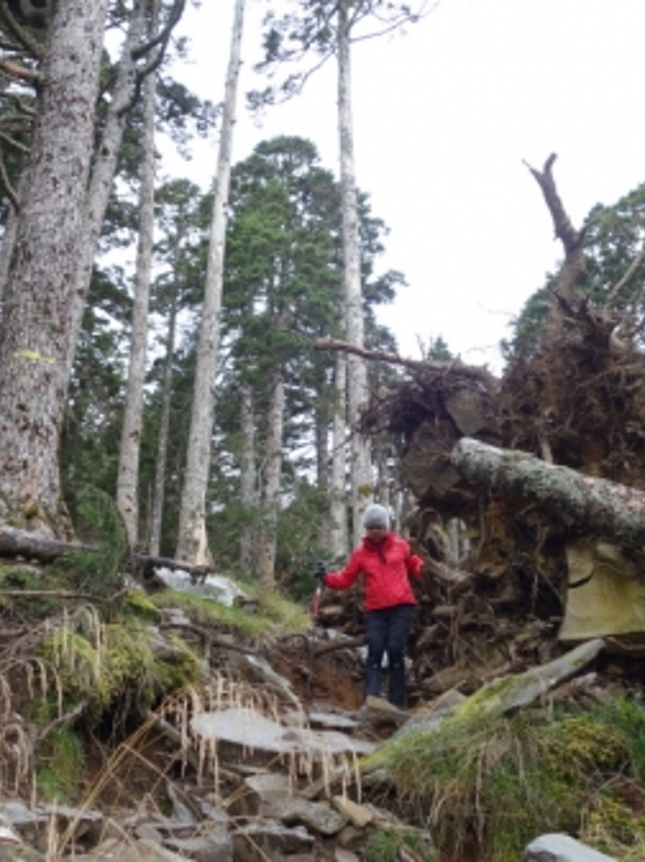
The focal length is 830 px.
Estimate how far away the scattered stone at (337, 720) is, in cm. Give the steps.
Edge pixels: (308, 719), (360, 724)
Physical size ≈ 33.0 cm
Size in the image = √((360 - 308)² + (724 - 719)²) = 52 px
Distance from the camera = focal length · physical size / size in the image = 830 · 33.0 / 52 = 526.7 cm
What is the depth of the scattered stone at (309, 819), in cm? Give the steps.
Edge pixels: (265, 802), (344, 828)
Physical size ≈ 36.8 cm
Size in the image = √((344 - 265)² + (828 - 802)²) = 83 px
Distance from the camera = focal length · physical size / size in the image = 830 · 36.8 / 83 = 368.0 cm
